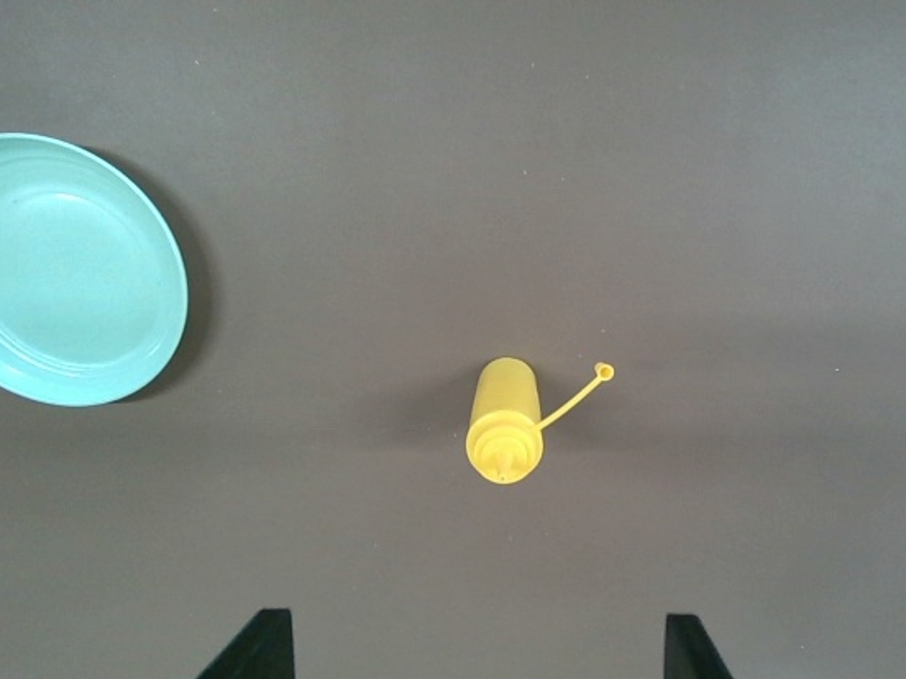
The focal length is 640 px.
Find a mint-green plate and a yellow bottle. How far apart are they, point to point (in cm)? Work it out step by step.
Mint-green plate: pixel (89, 263), depth ≈ 48.2 cm
Yellow bottle: pixel (506, 442), depth ≈ 37.8 cm
Difference across the image ≈ 34.8 cm
Depth difference = 48.2 − 37.8 = 10.4 cm
Total distance = √(difference across the image² + depth difference²) = √(34.8² + 10.4²) = 36.3 cm
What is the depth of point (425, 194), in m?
0.478
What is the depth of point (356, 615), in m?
0.588
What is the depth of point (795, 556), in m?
0.580
